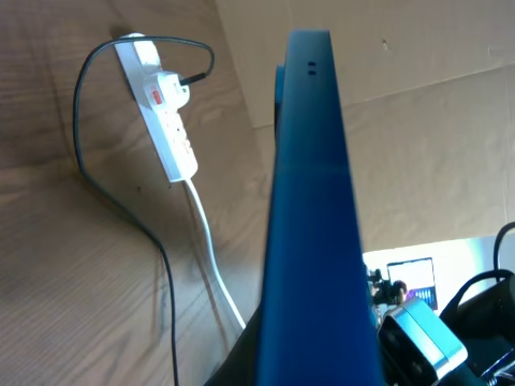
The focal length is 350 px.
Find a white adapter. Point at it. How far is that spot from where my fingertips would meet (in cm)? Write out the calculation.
Where the fingertips would meet: at (296, 316), depth: about 9.5 cm
White adapter: at (160, 92), depth: about 44.7 cm
Ahead = object depth - fingertip depth = 44.7 - 9.5 = 35.2 cm
Right of the fingertips: about -17.8 cm
Down from the fingertips: about -16.3 cm
Total distance = sqrt(ahead^2 + right^2 + down^2) = sqrt(35.2^2 + (-17.8)^2 + (-16.3)^2) = 42.7 cm
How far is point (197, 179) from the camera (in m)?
0.59
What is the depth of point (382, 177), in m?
0.87
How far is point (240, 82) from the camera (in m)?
0.87
